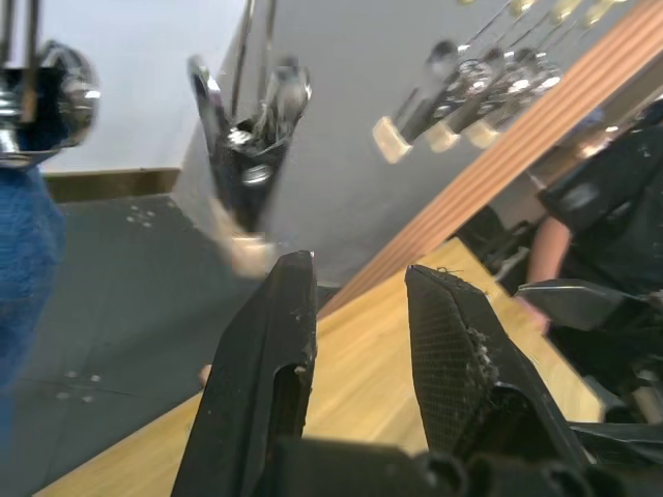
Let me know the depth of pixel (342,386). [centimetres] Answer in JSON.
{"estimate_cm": 32.9}

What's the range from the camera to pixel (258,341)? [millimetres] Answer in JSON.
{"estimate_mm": 66}

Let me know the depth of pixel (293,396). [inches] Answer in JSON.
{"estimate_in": 2.5}

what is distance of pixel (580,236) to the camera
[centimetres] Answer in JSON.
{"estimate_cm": 87.8}

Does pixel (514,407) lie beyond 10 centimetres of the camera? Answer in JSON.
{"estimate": false}

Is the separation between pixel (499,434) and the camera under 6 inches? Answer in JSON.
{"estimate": true}

